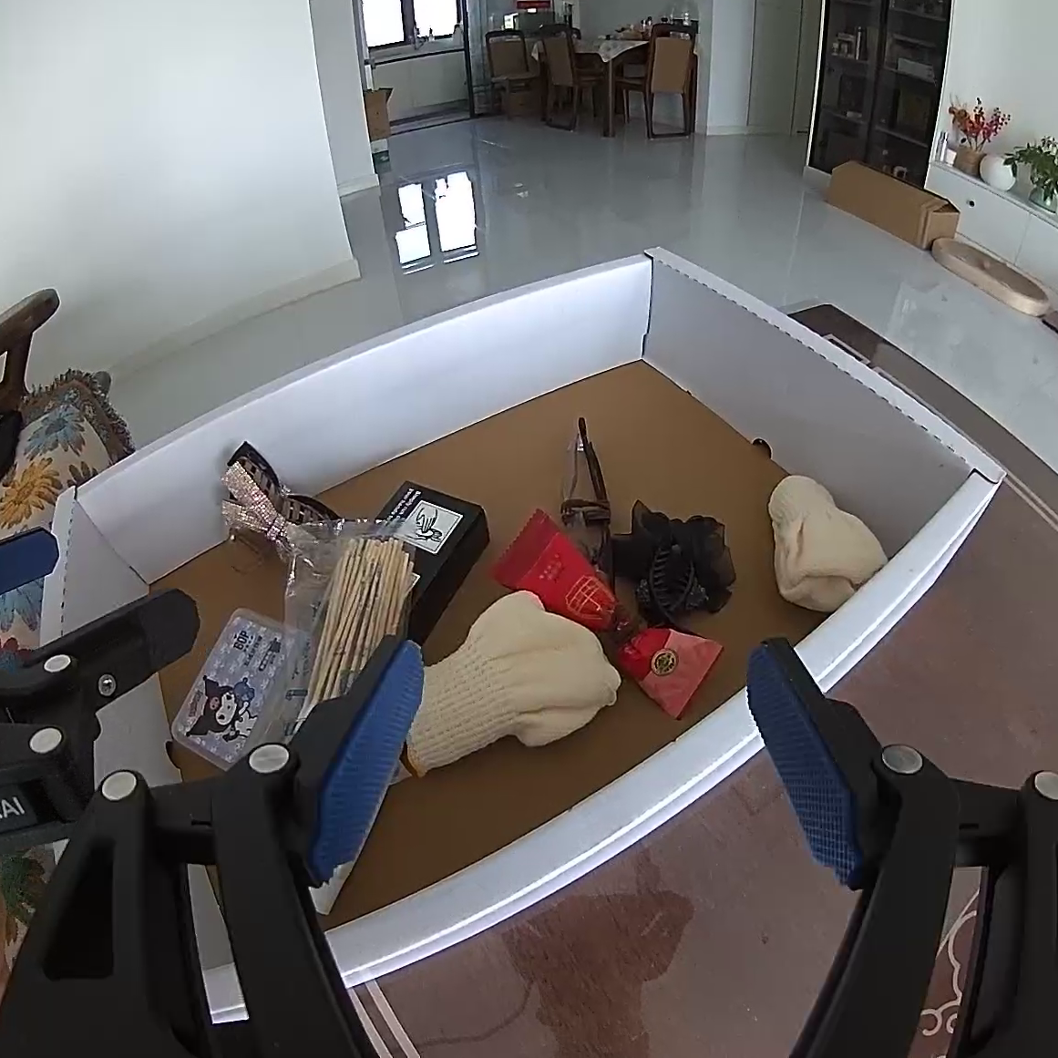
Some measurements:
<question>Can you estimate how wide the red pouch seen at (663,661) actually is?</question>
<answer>Roughly 0.042 meters</answer>
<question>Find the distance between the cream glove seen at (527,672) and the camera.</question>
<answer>Roughly 0.238 meters</answer>
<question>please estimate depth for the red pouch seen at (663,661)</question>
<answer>Roughly 0.276 meters</answer>
